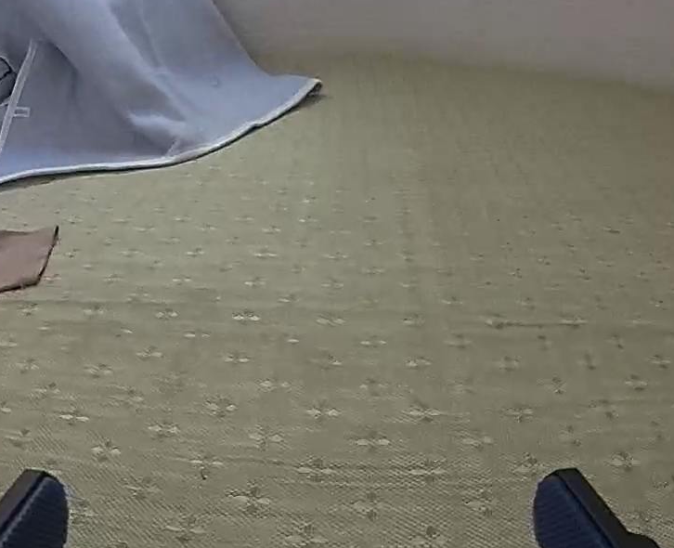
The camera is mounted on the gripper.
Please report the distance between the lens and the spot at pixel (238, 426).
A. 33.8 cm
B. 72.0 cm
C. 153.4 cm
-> A
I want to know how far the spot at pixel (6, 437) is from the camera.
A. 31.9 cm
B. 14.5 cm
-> A
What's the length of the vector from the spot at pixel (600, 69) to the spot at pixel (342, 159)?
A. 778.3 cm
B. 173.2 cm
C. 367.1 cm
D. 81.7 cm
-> D
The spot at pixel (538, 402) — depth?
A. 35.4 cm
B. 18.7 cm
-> A
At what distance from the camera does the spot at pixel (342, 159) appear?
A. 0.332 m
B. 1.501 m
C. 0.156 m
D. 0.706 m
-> D
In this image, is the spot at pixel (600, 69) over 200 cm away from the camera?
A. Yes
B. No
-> B
